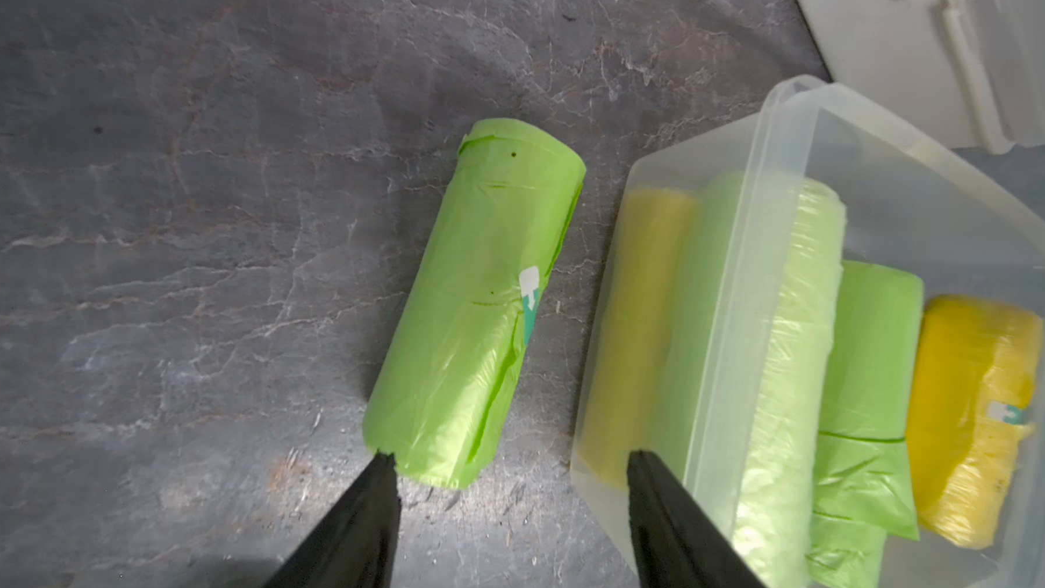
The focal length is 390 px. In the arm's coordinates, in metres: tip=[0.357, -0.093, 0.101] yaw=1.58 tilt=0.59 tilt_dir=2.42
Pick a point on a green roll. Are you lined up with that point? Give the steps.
Green roll: pixel (439, 405)
Spot straight below the gripper: (456, 411)
Offset right in the picture: about -0.006 m
Offset up in the picture: about 0.002 m
Picture right, in the arm's axes = (cos(yaw), sin(yaw)) = (cos(1.58), sin(1.58)) = (-0.009, 1.000)
Picture up, in the arm's axes = (-sin(yaw), cos(yaw)) = (-1.000, -0.009)
Move = offset right * picture right + offset up * picture up = -0.006 * (-0.009, 1.000) + 0.002 * (-1.000, -0.009) = (-0.002, -0.006) m
Target = tip + move = (0.357, -0.093) + (-0.002, -0.006) = (0.355, -0.099) m
Length of the move = sqrt((-0.002)^2 + (-0.006)^2) = 0.006 m
Lined up (within 0.02 m)? 0.006 < 0.02, so yes
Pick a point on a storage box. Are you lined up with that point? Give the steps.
Storage box: pixel (934, 221)
Spot straight below the gripper: (456, 411)
Offset right in the picture: about 0.274 m
Offset up in the picture: about 0.065 m
Picture right, in the arm's axes = (cos(yaw), sin(yaw)) = (cos(1.58), sin(1.58)) = (-0.009, 1.000)
Picture up, in the arm's axes = (-sin(yaw), cos(yaw)) = (-1.000, -0.009)
Move = offset right * picture right + offset up * picture up = 0.274 * (-0.009, 1.000) + 0.065 * (-1.000, -0.009) = (-0.067, 0.273) m
Target = tip + move = (0.357, -0.093) + (-0.067, 0.273) = (0.290, 0.180) m
Length of the move = sqrt((-0.067)^2 + 0.273^2) = 0.281 m
Lined up (within 0.02 m)? 0.281 >= 0.02, so no
